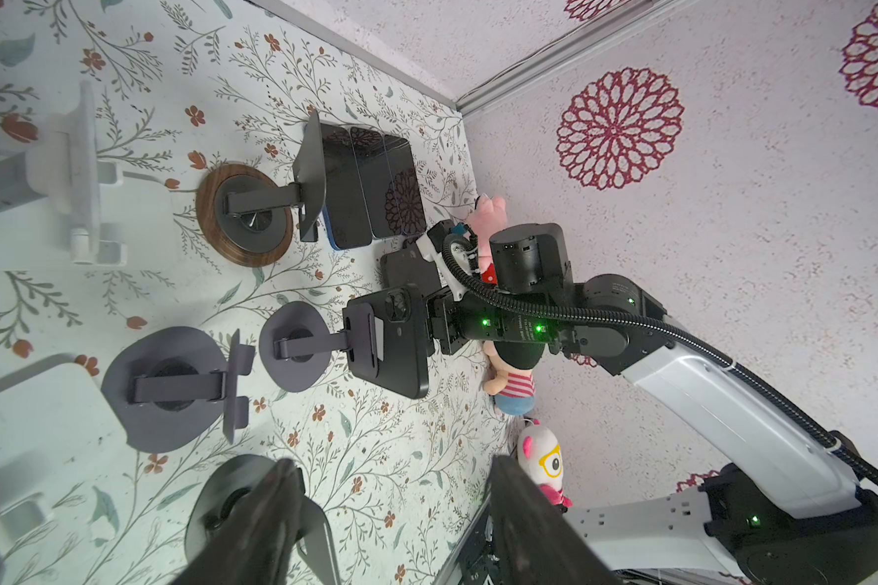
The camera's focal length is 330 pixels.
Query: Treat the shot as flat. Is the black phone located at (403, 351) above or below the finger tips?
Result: The black phone located at (403, 351) appears above the finger tips in the shot.
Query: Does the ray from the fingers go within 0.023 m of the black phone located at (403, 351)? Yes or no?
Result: No.
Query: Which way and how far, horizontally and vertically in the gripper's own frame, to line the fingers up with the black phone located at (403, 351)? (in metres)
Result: Go 0.005 m right and 0.050 m down.
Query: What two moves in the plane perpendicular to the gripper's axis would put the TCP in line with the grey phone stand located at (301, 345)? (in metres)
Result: Go 0.090 m left and 0.104 m down.
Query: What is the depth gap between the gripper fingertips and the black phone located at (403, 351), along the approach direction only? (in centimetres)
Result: 12.0 cm ahead.
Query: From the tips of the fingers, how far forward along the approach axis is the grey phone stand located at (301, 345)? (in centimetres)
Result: The grey phone stand located at (301, 345): 20.1 cm.
